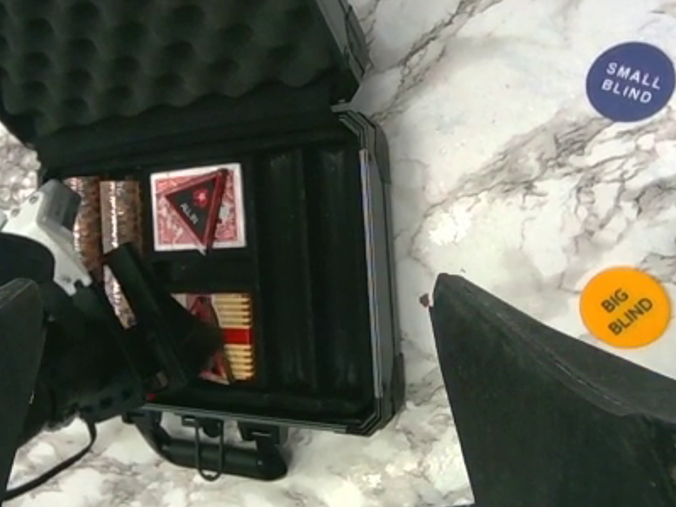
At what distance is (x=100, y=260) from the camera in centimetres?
56.3

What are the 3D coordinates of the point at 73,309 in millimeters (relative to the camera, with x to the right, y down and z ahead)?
(-160, 34, 389)

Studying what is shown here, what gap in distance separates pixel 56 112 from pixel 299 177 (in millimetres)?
221

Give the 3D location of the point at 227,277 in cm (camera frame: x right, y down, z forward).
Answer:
(-8.8, 1.9, 52.6)

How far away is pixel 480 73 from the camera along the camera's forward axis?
45.2cm

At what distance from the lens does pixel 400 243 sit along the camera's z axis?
19.08 inches

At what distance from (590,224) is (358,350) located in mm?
176

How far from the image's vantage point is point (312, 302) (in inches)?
19.18

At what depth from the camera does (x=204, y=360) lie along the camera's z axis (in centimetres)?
46.4

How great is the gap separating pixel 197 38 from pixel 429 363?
0.910 feet

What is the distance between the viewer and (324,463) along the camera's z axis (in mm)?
522

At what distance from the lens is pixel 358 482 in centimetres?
51.2

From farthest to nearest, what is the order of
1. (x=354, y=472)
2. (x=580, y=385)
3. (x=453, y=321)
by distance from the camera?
(x=354, y=472) → (x=453, y=321) → (x=580, y=385)

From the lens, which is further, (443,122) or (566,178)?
(443,122)

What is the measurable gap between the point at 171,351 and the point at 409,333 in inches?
6.67

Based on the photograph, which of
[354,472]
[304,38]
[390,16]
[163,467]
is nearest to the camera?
[304,38]

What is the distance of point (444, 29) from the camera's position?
460mm

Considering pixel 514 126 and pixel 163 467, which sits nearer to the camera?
pixel 514 126

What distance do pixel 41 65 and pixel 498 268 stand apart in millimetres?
375

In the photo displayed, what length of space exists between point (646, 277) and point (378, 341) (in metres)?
0.165

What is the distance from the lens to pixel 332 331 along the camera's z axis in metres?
0.492

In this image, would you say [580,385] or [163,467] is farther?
[163,467]

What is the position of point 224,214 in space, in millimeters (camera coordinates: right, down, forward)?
(-89, -31, 515)
